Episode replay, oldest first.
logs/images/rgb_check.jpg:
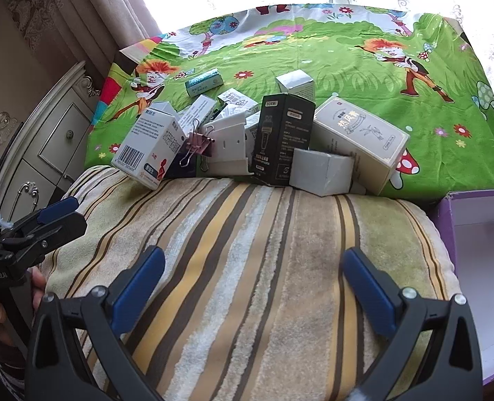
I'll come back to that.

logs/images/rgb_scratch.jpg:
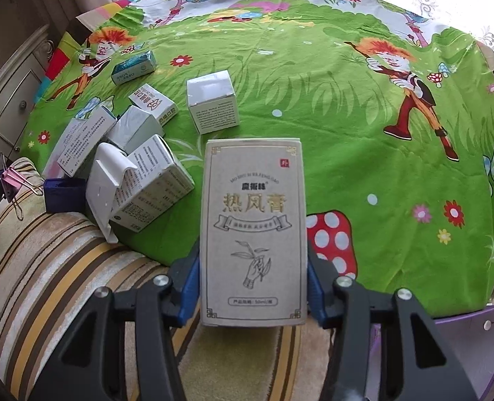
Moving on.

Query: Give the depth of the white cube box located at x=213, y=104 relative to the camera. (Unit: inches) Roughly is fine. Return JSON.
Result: {"result_in": 6}
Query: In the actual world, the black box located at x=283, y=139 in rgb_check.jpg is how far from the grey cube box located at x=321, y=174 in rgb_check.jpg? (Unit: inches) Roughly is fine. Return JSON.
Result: {"result_in": 2}
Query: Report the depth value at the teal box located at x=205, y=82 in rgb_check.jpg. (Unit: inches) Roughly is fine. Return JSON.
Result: {"result_in": 14}
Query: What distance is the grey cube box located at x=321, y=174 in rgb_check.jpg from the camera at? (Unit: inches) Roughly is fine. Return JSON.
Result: {"result_in": 6}
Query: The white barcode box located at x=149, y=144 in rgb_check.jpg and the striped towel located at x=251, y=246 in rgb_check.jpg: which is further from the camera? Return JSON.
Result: {"result": "white barcode box"}
